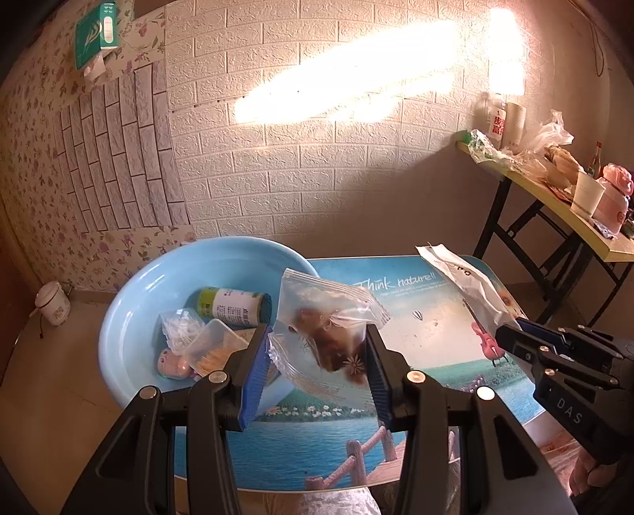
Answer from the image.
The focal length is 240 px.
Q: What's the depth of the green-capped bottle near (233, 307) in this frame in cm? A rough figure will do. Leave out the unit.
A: 29
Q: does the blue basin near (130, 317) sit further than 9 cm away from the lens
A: yes
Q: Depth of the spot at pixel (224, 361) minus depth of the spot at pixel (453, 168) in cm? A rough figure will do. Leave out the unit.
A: -44
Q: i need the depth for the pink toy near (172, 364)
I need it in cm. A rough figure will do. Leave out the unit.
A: 23
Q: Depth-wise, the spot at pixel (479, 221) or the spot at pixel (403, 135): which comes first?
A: spot at pixel (403, 135)
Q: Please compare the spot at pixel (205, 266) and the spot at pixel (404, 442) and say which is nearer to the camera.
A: spot at pixel (404, 442)
